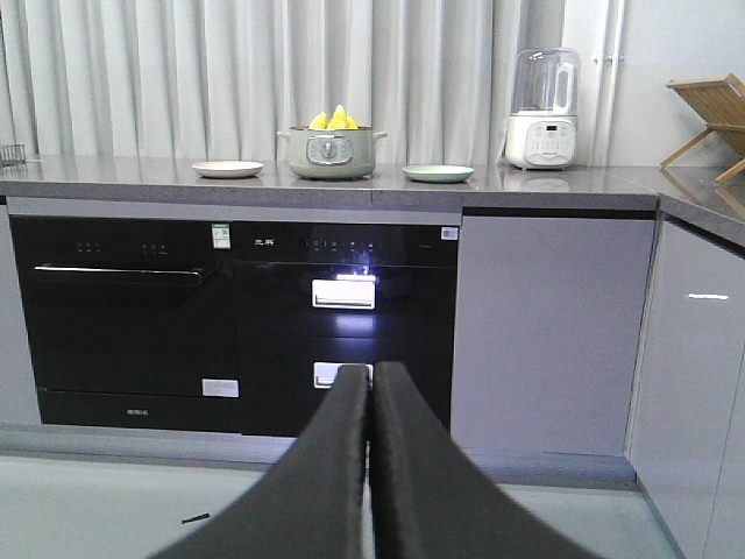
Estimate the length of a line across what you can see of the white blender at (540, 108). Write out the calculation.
Physical size ≈ 21.0 cm
Endpoints: (511, 107), (576, 110)
Apparent size = √((576 − 511)² + (110 − 107)²) = 65 px
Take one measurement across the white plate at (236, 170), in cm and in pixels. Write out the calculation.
Physical size ≈ 17.6 cm
Endpoints: (194, 170), (261, 170)
Apparent size = 261 − 194 = 67 px
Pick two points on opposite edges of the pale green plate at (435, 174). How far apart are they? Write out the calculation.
Physical size ≈ 18.1 cm
Endpoints: (404, 174), (473, 174)
Apparent size = 473 − 404 = 69 px
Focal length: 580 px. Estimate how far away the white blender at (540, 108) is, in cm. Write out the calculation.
Distance = focal length × physical size ÷ apparent size = 580 × 21.0 ÷ 65 = 187.4 cm
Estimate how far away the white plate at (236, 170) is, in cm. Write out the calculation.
Distance = focal length × physical size ÷ apparent size = 580 × 17.6 ÷ 67 = 152.4 cm
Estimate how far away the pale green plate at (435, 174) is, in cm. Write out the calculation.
Distance = focal length × physical size ÷ apparent size = 580 × 18.1 ÷ 69 = 152.1 cm
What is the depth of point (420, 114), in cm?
199.2
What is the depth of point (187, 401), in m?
1.640
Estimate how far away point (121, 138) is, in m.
2.094
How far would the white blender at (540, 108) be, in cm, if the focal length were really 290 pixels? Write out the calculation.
Distance = focal length × physical size ÷ apparent size = 290 × 21.0 ÷ 65 = 93.7 cm
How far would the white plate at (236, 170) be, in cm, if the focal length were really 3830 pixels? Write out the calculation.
Distance = focal length × physical size ÷ apparent size = 3830 × 17.6 ÷ 67 = 1006.1 cm
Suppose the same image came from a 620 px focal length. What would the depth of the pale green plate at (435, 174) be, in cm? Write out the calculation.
Distance = focal length × physical size ÷ apparent size = 620 × 18.1 ÷ 69 = 162.6 cm
